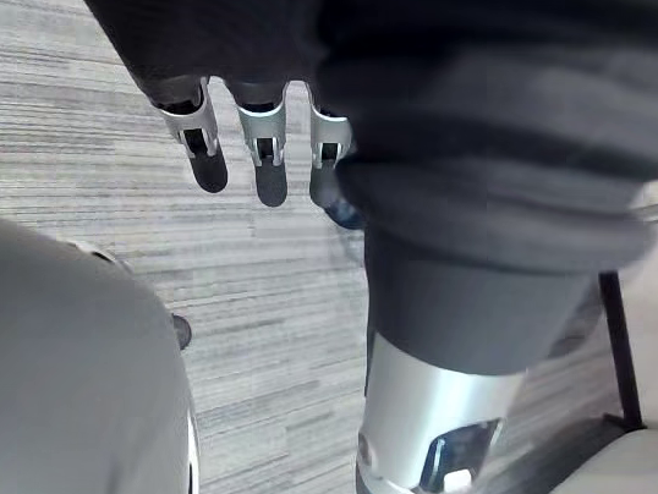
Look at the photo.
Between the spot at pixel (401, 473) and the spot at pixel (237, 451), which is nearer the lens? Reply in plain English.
Measured from the camera, the closer of the spot at pixel (237, 451) and the spot at pixel (401, 473) is the spot at pixel (401, 473).
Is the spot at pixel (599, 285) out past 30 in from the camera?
Yes
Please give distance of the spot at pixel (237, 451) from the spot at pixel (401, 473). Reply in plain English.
The spot at pixel (237, 451) and the spot at pixel (401, 473) sit about 23 in from each other.
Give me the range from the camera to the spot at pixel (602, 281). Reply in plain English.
The spot at pixel (602, 281) appears at a camera distance of 46 in.
